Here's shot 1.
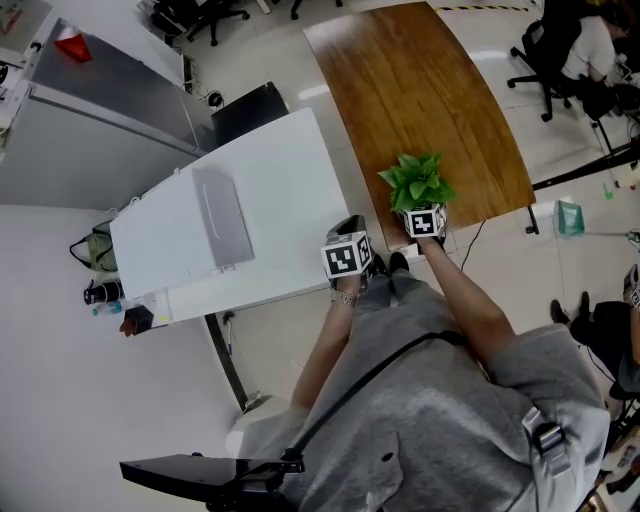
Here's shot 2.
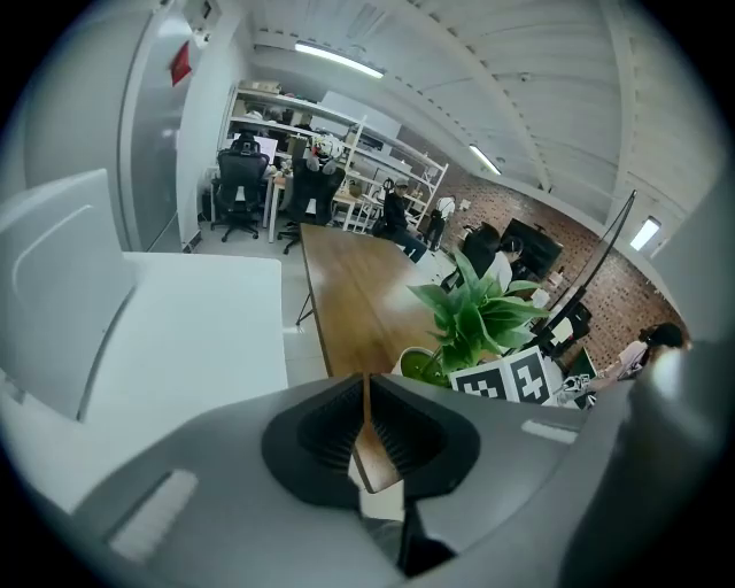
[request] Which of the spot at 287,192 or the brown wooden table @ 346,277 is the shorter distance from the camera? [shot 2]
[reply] brown wooden table @ 346,277
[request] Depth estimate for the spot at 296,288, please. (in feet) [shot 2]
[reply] 5.0
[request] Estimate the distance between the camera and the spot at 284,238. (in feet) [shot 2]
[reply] 6.9
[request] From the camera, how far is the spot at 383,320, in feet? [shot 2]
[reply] 1.6
